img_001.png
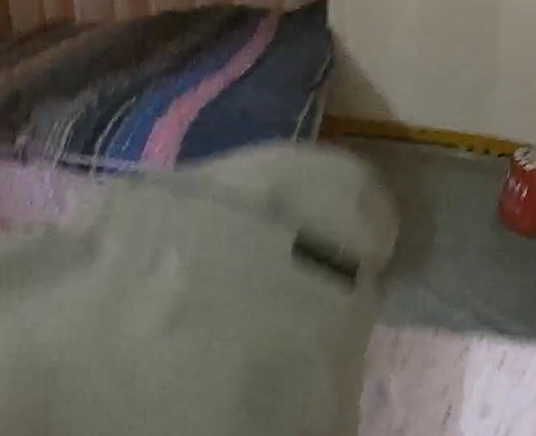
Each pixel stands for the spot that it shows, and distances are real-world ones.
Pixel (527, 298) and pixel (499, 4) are 1.37 m apart.
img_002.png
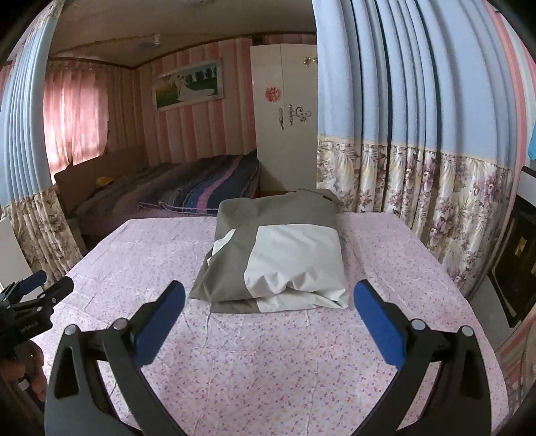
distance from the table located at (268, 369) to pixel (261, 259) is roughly 0.17 m
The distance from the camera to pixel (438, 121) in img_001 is 2.29 m.
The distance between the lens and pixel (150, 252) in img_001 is 0.19 m.
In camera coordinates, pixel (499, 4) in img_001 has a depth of 1.94 m.
